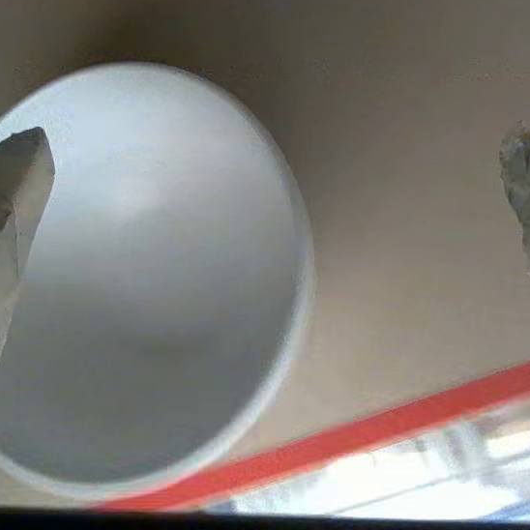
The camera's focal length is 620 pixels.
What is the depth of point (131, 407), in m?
0.178
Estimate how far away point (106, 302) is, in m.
0.206
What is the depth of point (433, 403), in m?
0.190
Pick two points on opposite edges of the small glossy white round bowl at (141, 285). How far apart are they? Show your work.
True size ≈ 11.8 cm
Endpoints: (128, 64), (154, 487)
Apparent size = √((154 - 128)² + (487 - 64)²) = 424 px
